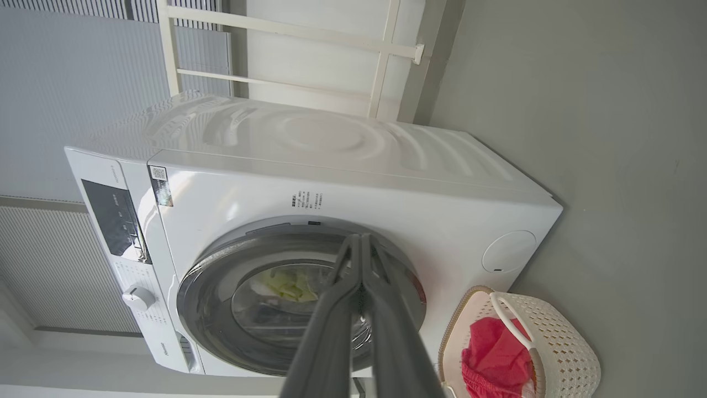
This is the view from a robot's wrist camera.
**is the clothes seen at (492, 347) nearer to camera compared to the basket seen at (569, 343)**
No

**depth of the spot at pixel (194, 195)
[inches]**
13.9 inches

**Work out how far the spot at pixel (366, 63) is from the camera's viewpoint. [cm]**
103.8 centimeters

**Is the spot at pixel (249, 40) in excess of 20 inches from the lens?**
Yes

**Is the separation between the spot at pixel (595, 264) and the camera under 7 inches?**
No

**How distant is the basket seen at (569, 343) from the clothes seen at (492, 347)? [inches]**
4.7 inches

